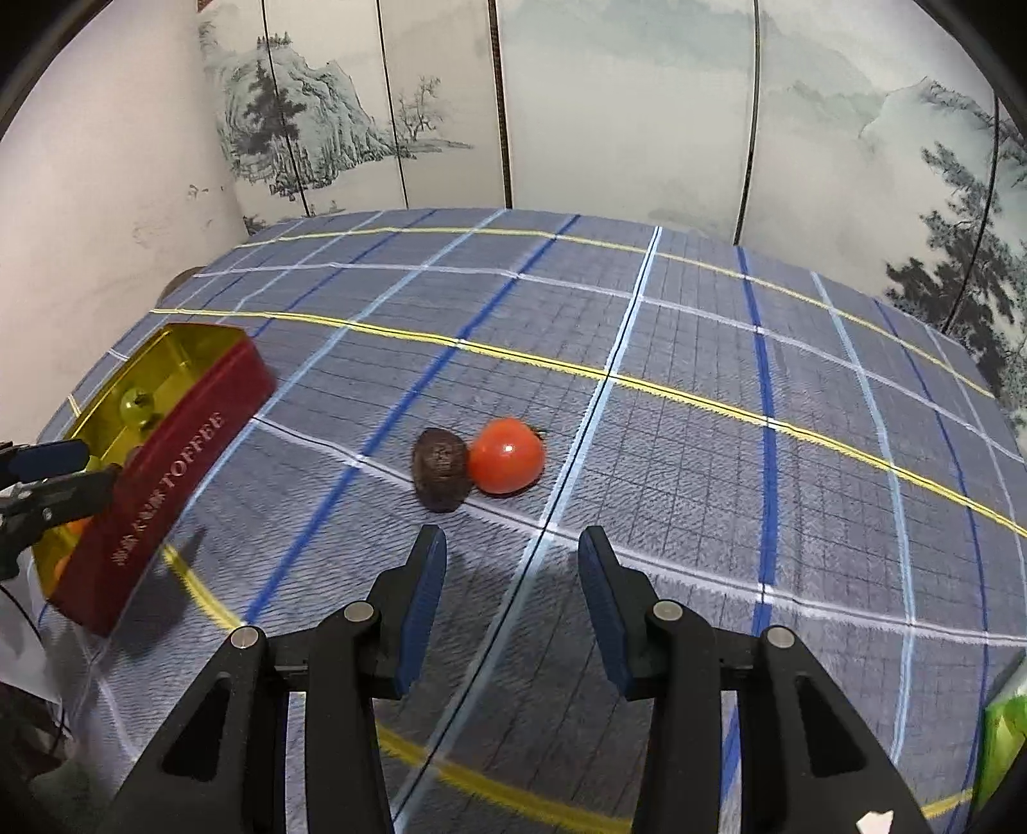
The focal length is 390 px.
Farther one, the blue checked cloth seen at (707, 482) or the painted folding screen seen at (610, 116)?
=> Of the pair the blue checked cloth seen at (707, 482) and the painted folding screen seen at (610, 116), the one farther out is the painted folding screen.
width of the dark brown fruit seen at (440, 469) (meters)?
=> A gripper closing on the dark brown fruit seen at (440, 469) needs an opening of about 0.025 meters.
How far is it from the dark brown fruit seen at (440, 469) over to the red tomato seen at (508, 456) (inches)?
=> The Euclidean distance from the dark brown fruit seen at (440, 469) to the red tomato seen at (508, 456) measures 1.1 inches.
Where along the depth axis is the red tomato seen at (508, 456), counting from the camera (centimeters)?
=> From where the picture was taken, the red tomato seen at (508, 456) is about 16.5 centimeters away.
